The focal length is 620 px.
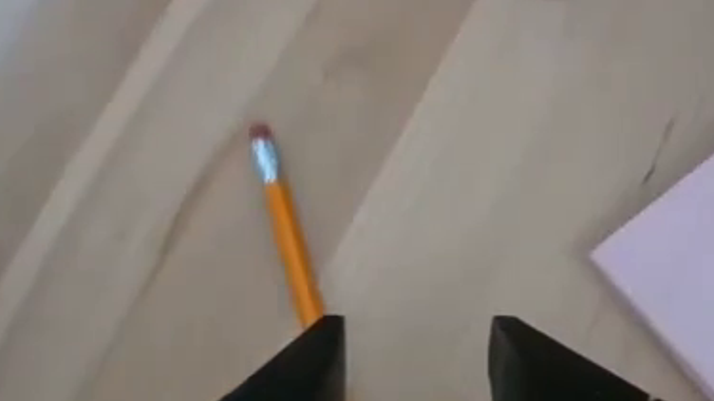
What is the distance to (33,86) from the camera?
8.46 inches

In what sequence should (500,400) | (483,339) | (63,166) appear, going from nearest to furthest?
(500,400) → (483,339) → (63,166)

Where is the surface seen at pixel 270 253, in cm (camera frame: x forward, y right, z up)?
(19.4, -2.7, -1.7)

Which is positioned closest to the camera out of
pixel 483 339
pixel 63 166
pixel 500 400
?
pixel 500 400

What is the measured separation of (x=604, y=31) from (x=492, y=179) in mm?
63

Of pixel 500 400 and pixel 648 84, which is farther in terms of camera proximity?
pixel 648 84

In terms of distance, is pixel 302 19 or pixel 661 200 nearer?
pixel 661 200

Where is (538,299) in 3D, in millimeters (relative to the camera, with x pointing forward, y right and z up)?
(185, 55, -30)

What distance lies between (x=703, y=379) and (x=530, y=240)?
61 mm

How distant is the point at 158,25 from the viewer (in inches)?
8.58

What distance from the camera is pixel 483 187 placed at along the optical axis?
0.20 meters

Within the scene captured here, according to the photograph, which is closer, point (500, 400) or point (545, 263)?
point (500, 400)

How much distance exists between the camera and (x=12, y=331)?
0.19 m

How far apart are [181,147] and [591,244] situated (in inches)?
5.32

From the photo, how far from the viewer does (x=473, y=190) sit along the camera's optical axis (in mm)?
195

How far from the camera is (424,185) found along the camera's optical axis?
197 mm

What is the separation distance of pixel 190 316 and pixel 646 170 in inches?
5.90

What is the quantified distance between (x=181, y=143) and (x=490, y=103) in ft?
0.34

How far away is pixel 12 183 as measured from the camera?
0.21 meters

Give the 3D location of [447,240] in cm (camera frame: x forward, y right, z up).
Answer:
(19.2, 2.8, -1.3)

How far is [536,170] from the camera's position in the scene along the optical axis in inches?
7.71

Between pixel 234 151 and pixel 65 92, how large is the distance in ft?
0.21

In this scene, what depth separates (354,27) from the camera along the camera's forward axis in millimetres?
213
